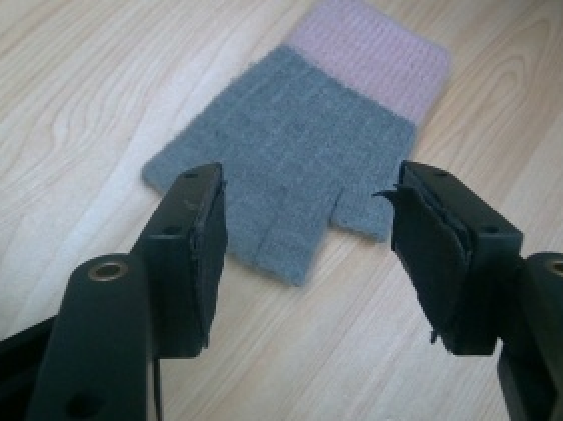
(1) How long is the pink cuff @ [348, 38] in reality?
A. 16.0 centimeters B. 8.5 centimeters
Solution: B.
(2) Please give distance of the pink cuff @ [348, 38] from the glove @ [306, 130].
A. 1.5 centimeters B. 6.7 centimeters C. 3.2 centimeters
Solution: B.
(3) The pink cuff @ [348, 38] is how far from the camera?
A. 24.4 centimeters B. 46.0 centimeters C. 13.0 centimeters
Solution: A.
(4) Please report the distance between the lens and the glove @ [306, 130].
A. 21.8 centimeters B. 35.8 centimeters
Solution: A.
